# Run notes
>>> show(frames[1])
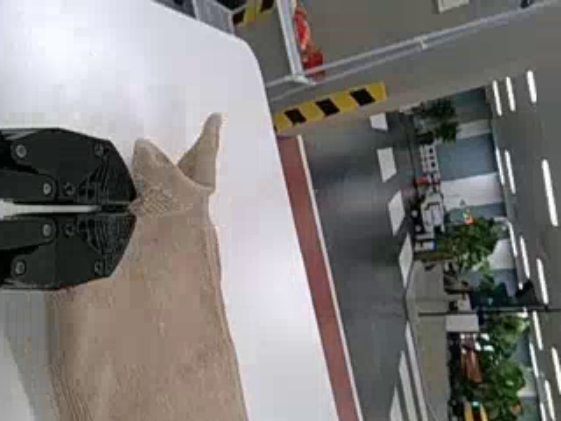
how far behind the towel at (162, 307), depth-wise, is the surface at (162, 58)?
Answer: approximately 2.5 inches
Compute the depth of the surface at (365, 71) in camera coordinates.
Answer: approximately 77.0 inches
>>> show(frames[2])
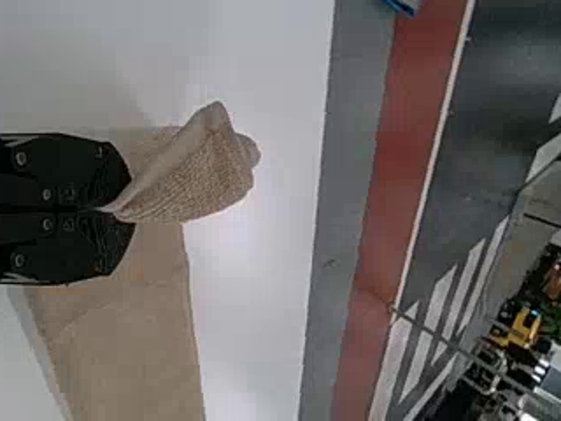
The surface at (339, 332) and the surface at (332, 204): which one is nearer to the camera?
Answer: the surface at (332, 204)
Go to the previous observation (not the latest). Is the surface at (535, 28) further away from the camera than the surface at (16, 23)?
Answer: yes
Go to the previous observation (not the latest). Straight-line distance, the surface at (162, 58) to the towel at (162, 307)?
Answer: approximately 8.9 inches
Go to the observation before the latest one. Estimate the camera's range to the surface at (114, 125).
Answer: approximately 11.3 inches
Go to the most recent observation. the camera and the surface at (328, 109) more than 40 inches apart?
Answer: yes
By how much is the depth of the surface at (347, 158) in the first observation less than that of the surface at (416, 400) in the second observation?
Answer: 61.3 inches
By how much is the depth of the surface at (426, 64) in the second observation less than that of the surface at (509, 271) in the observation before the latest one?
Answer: 341.0 inches
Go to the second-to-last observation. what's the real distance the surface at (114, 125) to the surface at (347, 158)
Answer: approximately 174.4 inches
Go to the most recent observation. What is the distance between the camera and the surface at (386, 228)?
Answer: approximately 116.9 inches
